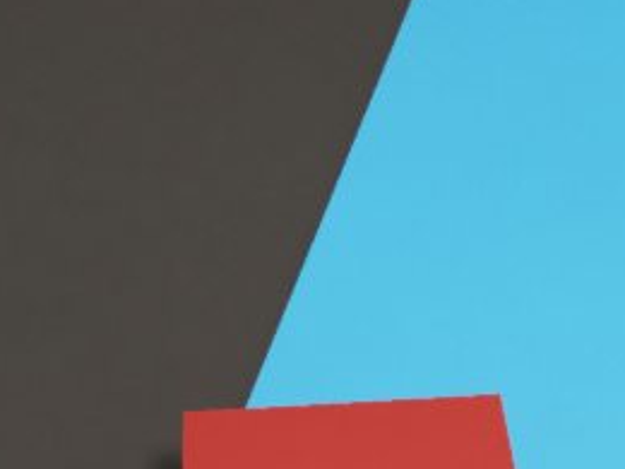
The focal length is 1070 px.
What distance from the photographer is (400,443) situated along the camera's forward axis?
0.138 meters

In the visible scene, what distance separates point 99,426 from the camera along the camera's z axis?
18.9 cm

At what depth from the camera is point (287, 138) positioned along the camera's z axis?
0.767ft

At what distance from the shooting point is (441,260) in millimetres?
209

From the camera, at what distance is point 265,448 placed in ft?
0.451

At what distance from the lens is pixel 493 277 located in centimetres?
20.6
